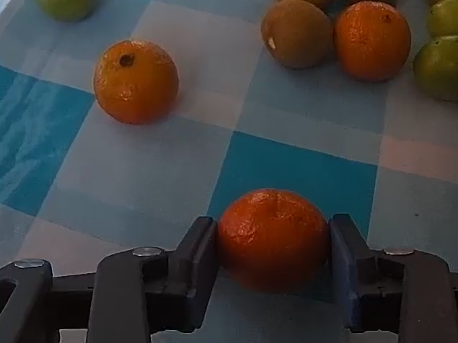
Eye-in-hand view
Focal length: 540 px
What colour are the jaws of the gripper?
Black or dark grey
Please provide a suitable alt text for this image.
A robotic gripper closes around a round citrus fruit above a checked surface with other fruits nearby.
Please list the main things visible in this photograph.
Orange, green and brown fruits, a checked cloth, gripper jaws
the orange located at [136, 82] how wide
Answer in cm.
That'd be about 3.1 centimeters.
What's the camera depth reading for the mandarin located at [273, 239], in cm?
Roughly 13.3 centimeters.
